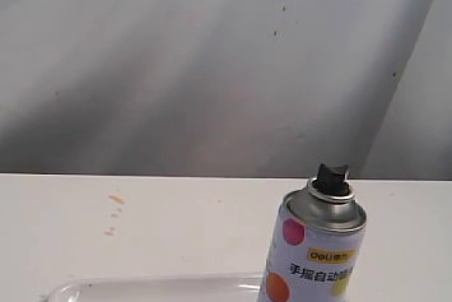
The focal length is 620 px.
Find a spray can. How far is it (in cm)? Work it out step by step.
Position in the image: (320, 221)
Endpoints: (268, 258), (349, 278)
Size in the image = √((349 − 268)² + (278 − 258)²) = 83 px
Real size ≈ 5.9 cm
Distance = focal length × real size / size in the image = 620 × 5.9 / 83 = 44.1 cm
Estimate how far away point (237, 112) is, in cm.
87.5
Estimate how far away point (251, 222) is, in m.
0.683
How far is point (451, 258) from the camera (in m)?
0.661
